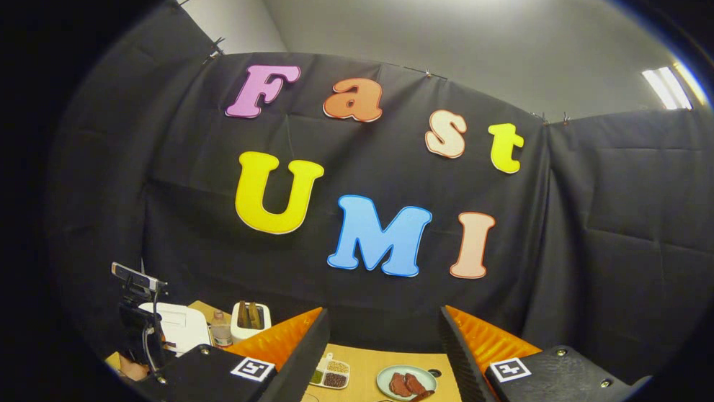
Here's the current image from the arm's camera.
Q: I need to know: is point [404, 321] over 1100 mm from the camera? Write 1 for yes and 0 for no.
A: 0
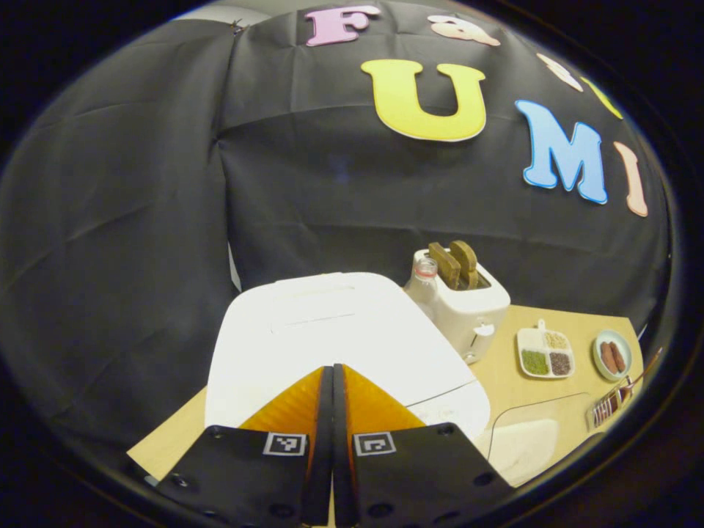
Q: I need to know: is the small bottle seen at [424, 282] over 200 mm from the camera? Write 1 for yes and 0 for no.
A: 1
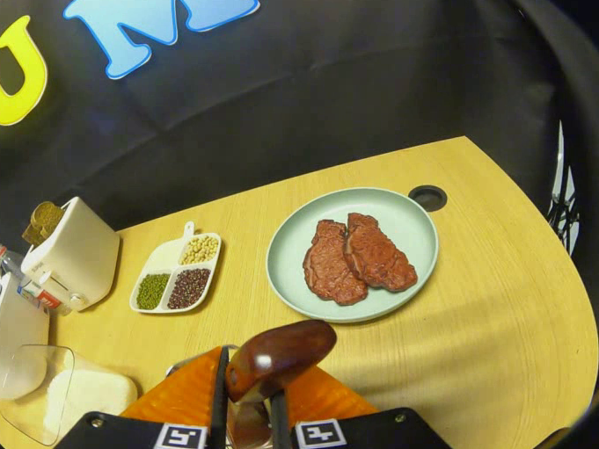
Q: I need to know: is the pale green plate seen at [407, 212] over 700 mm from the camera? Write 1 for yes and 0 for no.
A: 0
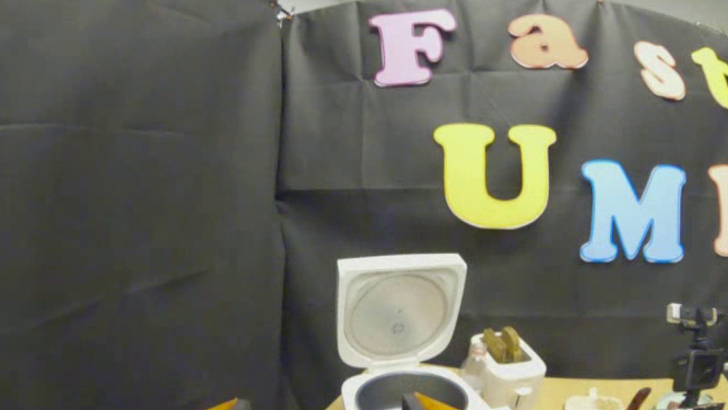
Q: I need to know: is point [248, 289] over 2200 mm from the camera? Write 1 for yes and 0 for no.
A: 0
